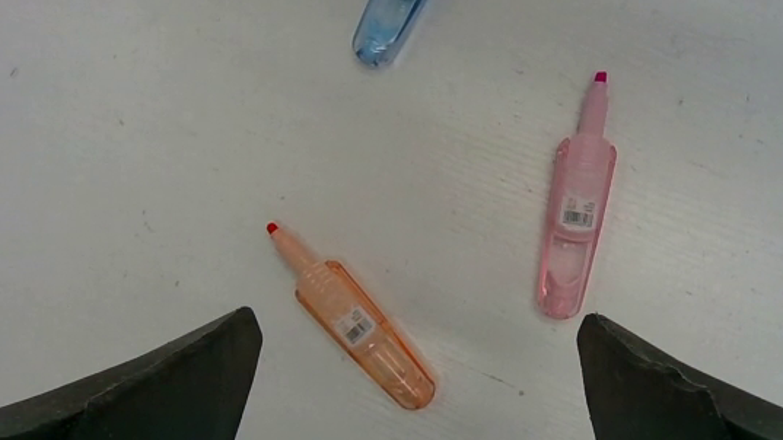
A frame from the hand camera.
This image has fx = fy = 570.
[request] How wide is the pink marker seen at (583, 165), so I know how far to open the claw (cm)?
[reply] Something like 2.6 centimetres.
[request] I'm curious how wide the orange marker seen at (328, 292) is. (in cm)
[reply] I'd estimate 2.5 centimetres.
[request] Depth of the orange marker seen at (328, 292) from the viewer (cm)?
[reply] Depth: 27.5 centimetres.
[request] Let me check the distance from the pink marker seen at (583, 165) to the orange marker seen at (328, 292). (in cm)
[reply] Somewhere around 13.4 centimetres.
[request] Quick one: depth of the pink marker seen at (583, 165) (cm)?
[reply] Close to 26.2 centimetres.
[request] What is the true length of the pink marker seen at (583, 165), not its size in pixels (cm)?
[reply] 11.6 centimetres, roughly.
